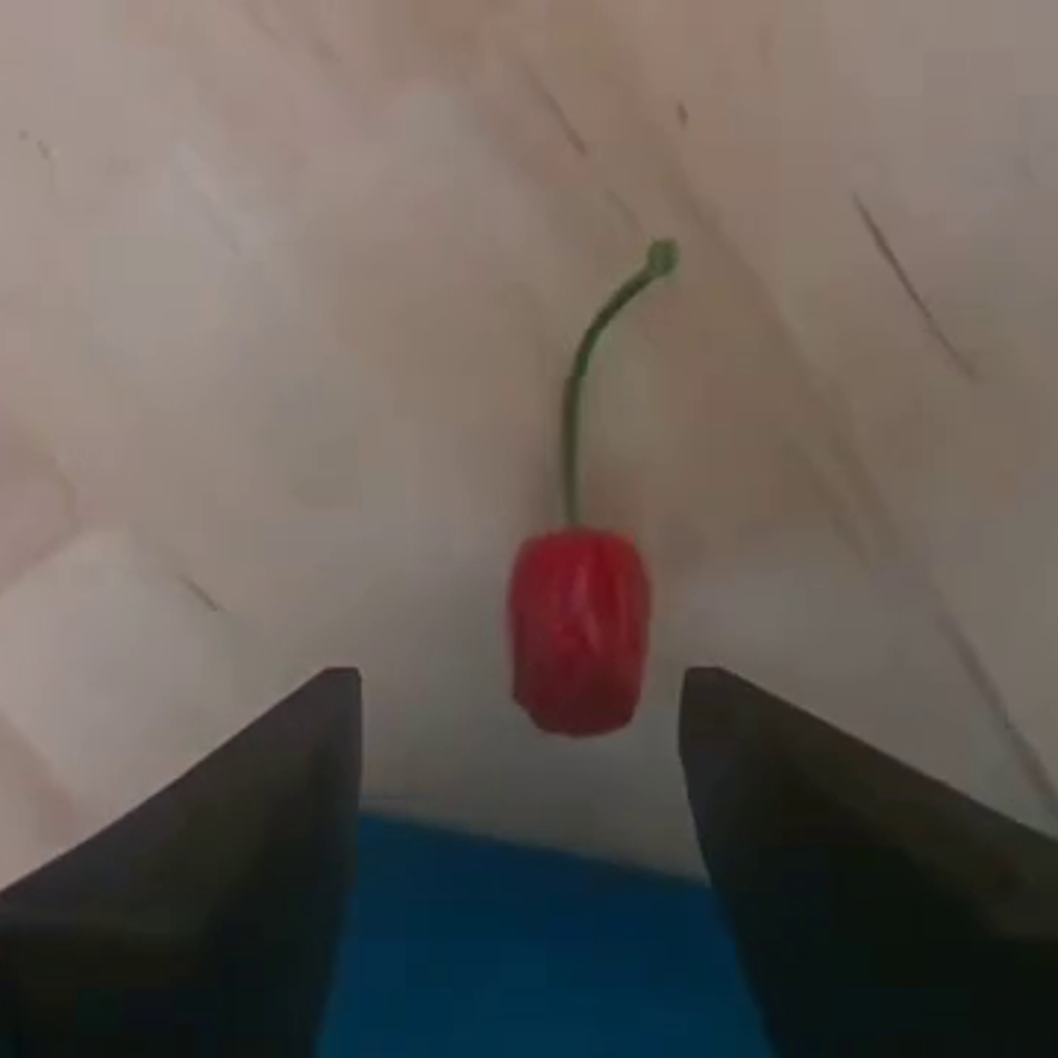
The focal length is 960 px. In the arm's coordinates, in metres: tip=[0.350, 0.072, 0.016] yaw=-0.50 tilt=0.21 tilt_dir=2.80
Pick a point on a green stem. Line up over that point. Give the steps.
Green stem: at (571, 442)
Going straight down, the gripper lands at: (541, 680)
Error right in the picture ≈ 0.001 m
Error up in the picture ≈ 0.023 m
Picture right, in the arm's axes = (cos(yaw), sin(yaw)) = (cos(-0.50), sin(-0.50)) = (0.878, -0.479)
Picture up, in the arm's axes = (-sin(yaw), cos(yaw)) = (0.479, 0.878)
Move = error right × picture right + error up × picture up = 0.001 × (0.878, -0.479) + 0.023 × (0.479, 0.878) = (0.012, 0.020) m
Target = tip + move = (0.350, 0.072) + (0.012, 0.020) = (0.362, 0.092) m
Distance to move = √(0.012² + 0.020²) = 0.023 m
Lined up to begin with (within 0.02 m)? 0.023 ≥ 0.02, so no
